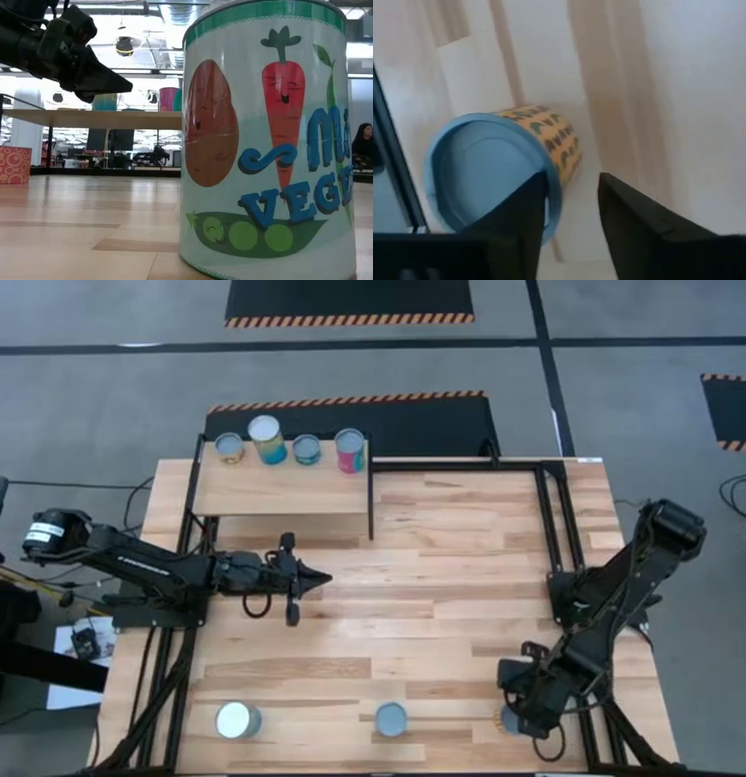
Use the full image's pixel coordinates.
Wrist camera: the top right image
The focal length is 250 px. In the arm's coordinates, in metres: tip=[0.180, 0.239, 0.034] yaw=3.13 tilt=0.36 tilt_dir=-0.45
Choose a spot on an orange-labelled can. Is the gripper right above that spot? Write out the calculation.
Orange-labelled can: at (500, 163)
Spot straight below the gripper: (574, 184)
Error right in the image ≈ -0.027 m
Error up in the image ≈ 0.011 m
Image right, in the arm's axes = (cos(yaw), sin(yaw)) = (cos(3.13), sin(3.13)) = (-1.000, 0.012)
Image up, in the arm's axes = (-sin(yaw), cos(yaw)) = (-0.012, -1.000)
Move = error right × image right + error up × image up = -0.027 × (-1.000, 0.012) + 0.011 × (-0.012, -1.000) = (0.027, -0.011) m
Target = tip + move = (0.180, 0.239) + (0.027, -0.011) = (0.207, 0.228) m
Distance to move = √(0.027² + (-0.011)²) = 0.029 m
Lined up (within 0.02 m)? 0.029 ≥ 0.02, so no
